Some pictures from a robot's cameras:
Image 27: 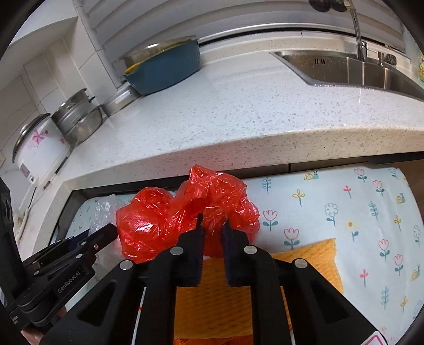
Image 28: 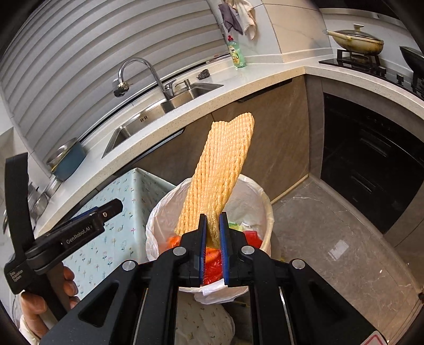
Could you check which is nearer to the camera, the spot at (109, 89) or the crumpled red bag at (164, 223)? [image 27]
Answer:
the crumpled red bag at (164, 223)
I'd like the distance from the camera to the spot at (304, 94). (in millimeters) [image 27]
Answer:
~170 millimeters
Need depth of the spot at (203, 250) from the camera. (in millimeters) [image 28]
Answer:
~82 millimeters
